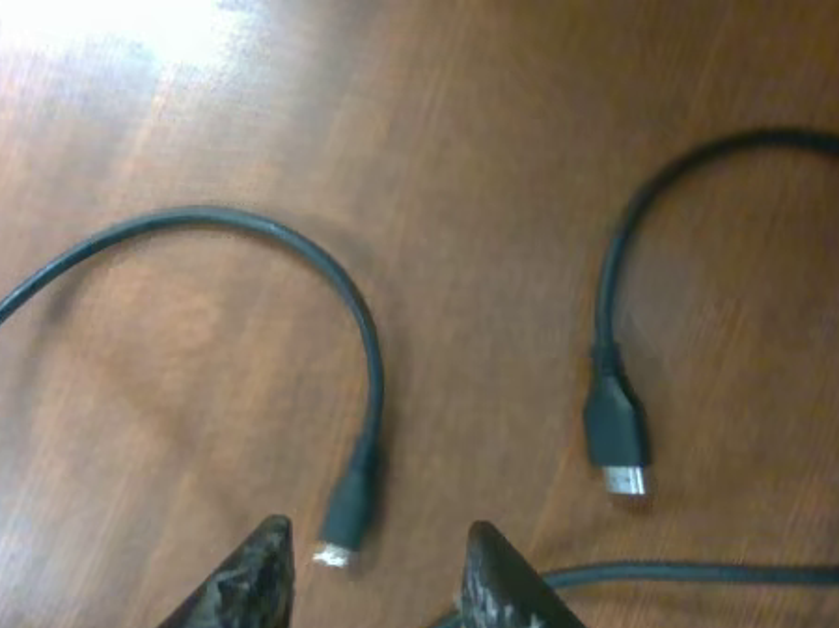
the small plug at x=616, y=427 lateral side: Right.
the small plug at x=616, y=427 z distance from camera: 8.5 inches.
